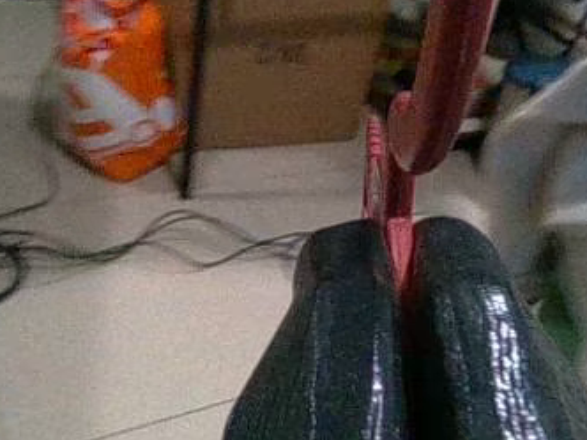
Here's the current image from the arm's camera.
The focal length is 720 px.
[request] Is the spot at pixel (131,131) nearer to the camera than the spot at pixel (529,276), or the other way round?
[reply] Of the spot at pixel (529,276) and the spot at pixel (131,131), the lower depth value goes to the spot at pixel (529,276).
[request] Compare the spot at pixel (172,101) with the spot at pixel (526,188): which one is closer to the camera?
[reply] In the depth comparison of the spot at pixel (172,101) and the spot at pixel (526,188), the closer one is the spot at pixel (526,188).
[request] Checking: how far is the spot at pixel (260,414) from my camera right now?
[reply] The depth of the spot at pixel (260,414) is 6 centimetres.
